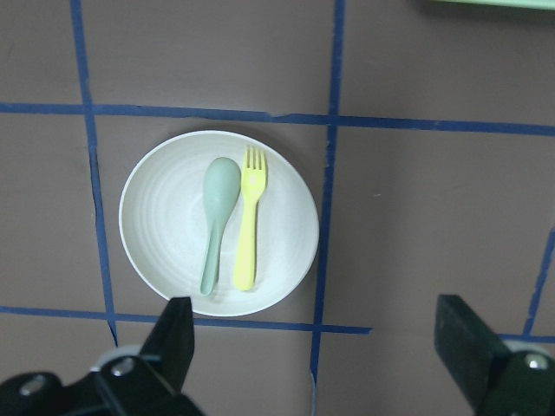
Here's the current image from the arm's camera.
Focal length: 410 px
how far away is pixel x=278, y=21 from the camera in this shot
That's 36.6 centimeters.
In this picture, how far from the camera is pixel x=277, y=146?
40.4 centimeters or so.
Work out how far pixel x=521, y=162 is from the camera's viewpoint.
40.2 centimeters or so.
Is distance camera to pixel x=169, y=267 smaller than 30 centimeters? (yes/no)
no
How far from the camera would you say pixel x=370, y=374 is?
It's about 48.6 centimeters away.
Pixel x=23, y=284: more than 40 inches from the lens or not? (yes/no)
no
